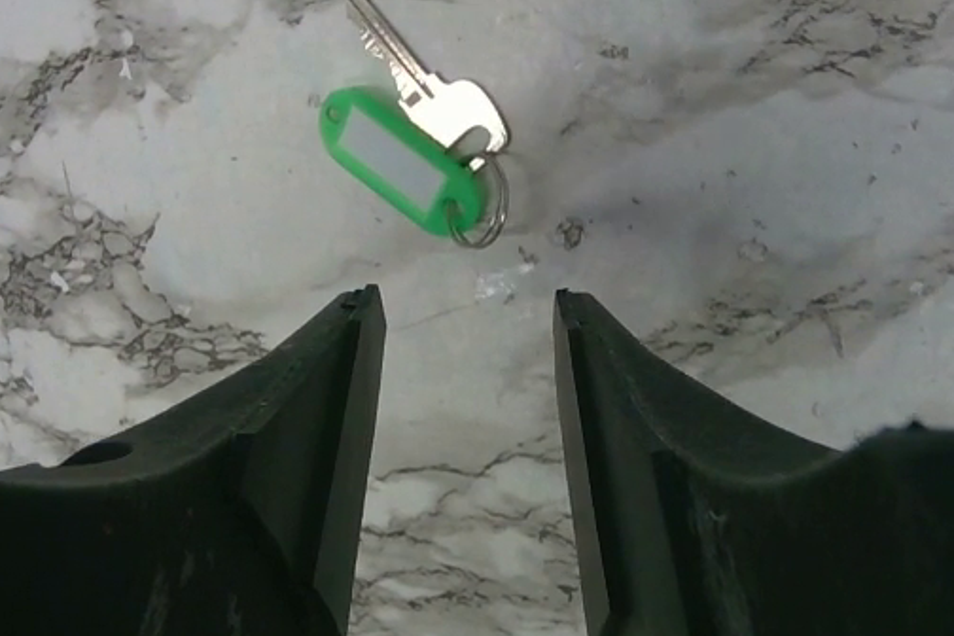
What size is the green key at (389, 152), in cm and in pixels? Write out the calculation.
Physical span ≈ 5.0 cm
Edge pixels: (326, 99), (475, 224)
Span in the image = sqrt((475 - 326)^2 + (224 - 99)^2) = 194 px
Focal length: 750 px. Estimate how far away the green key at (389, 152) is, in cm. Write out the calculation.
Distance from the camera = focal length * physical span / span in the image = 750 * 5.0 / 194 = 19.3 cm
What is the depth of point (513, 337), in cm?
19.1
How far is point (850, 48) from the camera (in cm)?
14.4
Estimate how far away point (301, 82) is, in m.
0.193
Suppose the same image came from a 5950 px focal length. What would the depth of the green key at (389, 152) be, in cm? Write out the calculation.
Distance from the camera = focal length * physical span / span in the image = 5950 * 5.0 / 194 = 153.4 cm
